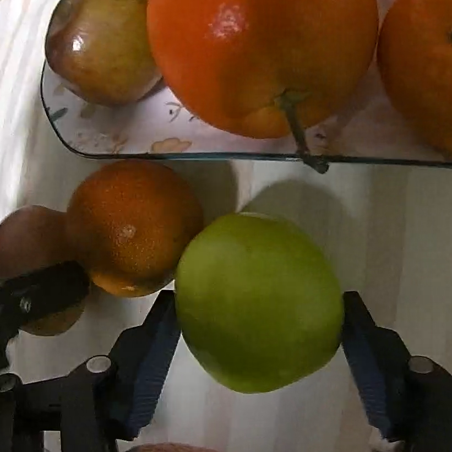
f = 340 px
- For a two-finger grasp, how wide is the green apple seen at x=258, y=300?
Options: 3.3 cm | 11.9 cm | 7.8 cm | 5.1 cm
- 5.1 cm
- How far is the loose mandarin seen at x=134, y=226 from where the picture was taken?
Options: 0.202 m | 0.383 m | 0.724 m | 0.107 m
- 0.107 m
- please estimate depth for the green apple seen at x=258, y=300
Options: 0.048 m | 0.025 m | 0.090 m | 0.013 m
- 0.090 m
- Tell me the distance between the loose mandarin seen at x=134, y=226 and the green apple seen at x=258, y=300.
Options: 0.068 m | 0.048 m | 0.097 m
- 0.048 m
